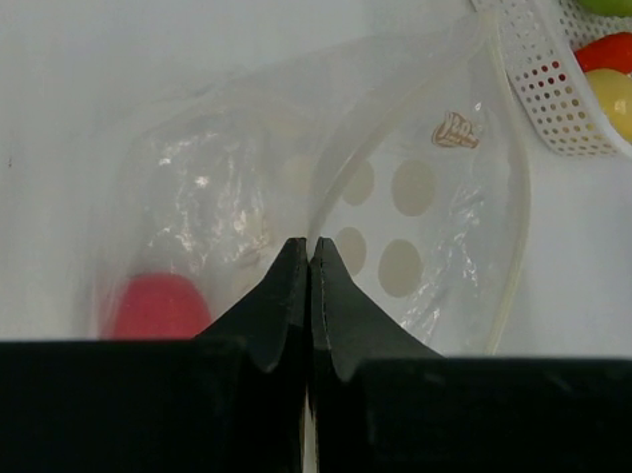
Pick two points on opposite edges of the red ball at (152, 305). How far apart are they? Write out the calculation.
Real size: about 5.5 cm
Opposite edges: (118, 305), (206, 305)
Apparent size = 206 - 118 = 88 px
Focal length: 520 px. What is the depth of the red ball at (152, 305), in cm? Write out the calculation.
Distance from the camera = focal length * real size / apparent size = 520 * 5.5 / 88 = 32.5 cm
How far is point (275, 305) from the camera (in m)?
0.096
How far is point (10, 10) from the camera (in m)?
0.335
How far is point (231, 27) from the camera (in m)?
0.391
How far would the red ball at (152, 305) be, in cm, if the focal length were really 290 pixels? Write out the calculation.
Distance from the camera = focal length * real size / apparent size = 290 * 5.5 / 88 = 18.1 cm
